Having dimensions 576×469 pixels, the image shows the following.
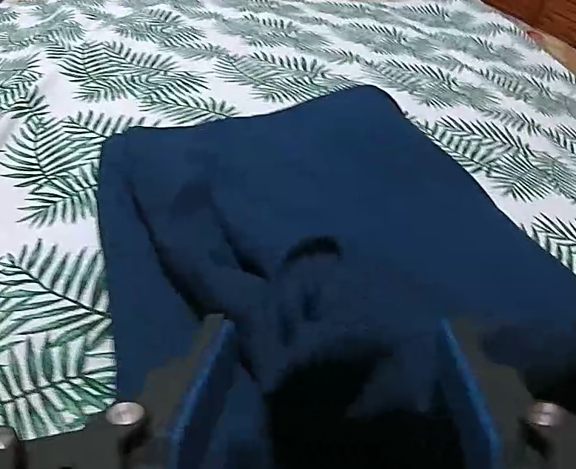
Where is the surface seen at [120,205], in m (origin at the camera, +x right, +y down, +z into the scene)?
(-0.100, -0.016, 0.261)

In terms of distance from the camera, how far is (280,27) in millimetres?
696

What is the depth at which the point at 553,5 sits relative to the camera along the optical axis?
997 millimetres

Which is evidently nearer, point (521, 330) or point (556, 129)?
point (521, 330)

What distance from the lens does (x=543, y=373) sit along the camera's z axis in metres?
0.17

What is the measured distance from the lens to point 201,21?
0.69 metres

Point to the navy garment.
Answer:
[346, 221]

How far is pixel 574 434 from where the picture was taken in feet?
0.21

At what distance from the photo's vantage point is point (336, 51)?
0.64 m

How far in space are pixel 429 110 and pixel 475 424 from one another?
1.608ft

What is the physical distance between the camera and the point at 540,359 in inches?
6.54

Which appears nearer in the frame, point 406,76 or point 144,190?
point 144,190

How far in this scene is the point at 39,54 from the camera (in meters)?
0.51

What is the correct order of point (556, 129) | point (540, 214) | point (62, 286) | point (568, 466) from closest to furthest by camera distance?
1. point (568, 466)
2. point (62, 286)
3. point (540, 214)
4. point (556, 129)

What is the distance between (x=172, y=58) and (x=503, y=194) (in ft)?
1.40

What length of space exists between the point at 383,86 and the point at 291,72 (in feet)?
0.39

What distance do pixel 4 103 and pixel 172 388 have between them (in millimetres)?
459

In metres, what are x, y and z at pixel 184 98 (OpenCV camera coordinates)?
(-0.110, -0.140, 0.455)
